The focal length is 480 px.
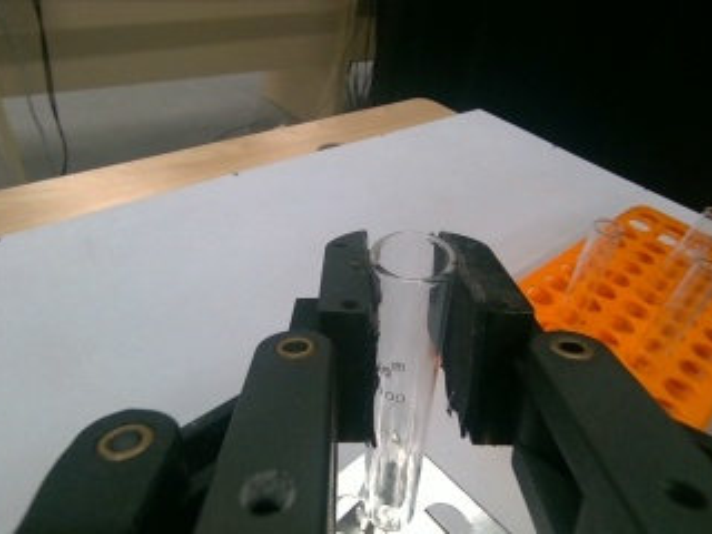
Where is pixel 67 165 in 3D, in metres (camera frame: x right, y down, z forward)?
(-0.961, -0.338, 1.597)

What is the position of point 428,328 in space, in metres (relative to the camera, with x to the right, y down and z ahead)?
(0.013, 0.011, 0.090)

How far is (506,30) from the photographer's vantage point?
4.263 feet

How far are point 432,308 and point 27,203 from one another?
1.477ft

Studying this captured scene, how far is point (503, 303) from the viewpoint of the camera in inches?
3.18

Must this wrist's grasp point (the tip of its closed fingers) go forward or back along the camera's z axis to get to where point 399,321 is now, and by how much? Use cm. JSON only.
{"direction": "back", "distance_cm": 2.2}

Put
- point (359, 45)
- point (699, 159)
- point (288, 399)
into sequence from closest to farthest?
point (288, 399), point (699, 159), point (359, 45)

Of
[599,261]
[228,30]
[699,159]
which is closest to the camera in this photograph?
[599,261]

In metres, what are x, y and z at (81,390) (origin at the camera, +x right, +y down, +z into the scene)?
(-0.153, 0.069, 0.266)

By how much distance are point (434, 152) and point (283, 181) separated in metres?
0.194

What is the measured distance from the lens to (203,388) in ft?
0.915

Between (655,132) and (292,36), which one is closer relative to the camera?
(655,132)

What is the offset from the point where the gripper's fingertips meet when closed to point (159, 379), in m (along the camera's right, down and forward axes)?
(-0.124, 0.063, 0.167)

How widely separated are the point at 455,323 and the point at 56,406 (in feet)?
0.828

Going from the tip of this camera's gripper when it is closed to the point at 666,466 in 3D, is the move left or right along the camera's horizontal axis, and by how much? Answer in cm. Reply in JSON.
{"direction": "right", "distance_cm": 2.4}

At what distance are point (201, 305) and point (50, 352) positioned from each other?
0.092 m

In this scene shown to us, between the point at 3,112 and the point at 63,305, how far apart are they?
137.3 cm

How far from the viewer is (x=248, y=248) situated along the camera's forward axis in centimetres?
38.4

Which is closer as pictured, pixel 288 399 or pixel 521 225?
pixel 288 399

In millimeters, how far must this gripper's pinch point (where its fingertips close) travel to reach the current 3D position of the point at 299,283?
254

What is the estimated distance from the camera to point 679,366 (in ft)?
0.919

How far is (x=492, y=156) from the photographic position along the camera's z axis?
57.5cm

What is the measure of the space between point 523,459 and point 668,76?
3.907 feet

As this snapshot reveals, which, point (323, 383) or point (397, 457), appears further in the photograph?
point (397, 457)

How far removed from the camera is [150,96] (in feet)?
7.052

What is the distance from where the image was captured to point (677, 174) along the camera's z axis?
1029mm

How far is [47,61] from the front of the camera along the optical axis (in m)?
1.302
